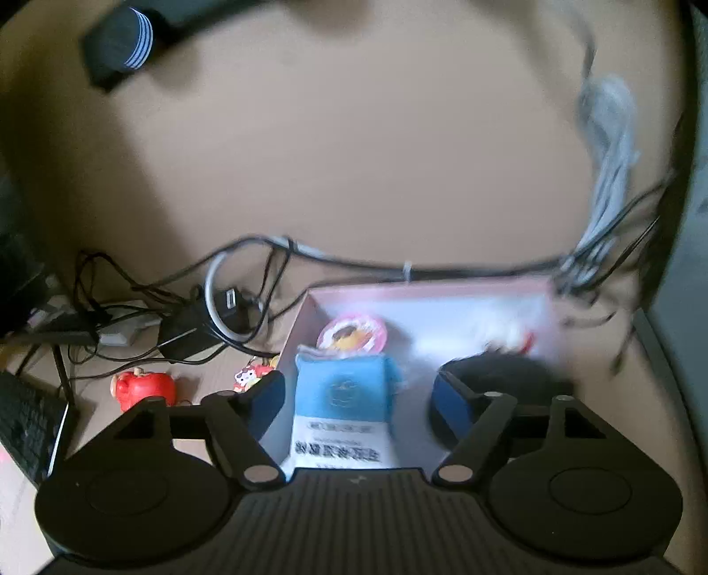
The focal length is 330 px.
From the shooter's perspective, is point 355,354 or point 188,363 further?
point 188,363

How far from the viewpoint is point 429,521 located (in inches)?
1.64

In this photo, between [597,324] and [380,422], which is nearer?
[380,422]

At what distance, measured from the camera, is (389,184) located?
268mm

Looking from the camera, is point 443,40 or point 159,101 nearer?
point 443,40

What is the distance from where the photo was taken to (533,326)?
0.220 meters

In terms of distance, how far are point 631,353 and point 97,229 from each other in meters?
0.616

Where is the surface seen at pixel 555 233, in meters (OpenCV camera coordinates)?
(0.184, -0.060, 0.268)

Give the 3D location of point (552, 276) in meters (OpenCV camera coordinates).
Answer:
(0.189, -0.021, 0.285)

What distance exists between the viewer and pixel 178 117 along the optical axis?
0.243 meters

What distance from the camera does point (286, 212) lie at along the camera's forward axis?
0.985 ft

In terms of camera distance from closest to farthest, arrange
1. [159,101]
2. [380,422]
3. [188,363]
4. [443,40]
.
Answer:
1. [380,422]
2. [443,40]
3. [159,101]
4. [188,363]

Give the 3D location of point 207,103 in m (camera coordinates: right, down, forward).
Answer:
(-0.133, -0.171, 0.234)

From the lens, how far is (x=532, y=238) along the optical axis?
0.906 feet

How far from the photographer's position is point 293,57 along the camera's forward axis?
0.205 meters

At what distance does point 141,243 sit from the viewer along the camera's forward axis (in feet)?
1.140

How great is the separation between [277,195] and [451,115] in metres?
0.168

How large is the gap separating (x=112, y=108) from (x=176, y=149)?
0.340ft

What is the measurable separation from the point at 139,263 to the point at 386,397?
37.9cm

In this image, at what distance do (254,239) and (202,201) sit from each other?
0.248 feet

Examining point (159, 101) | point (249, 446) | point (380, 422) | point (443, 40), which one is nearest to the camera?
point (249, 446)

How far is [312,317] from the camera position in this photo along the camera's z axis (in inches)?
10.33

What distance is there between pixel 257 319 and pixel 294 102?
8.58 inches
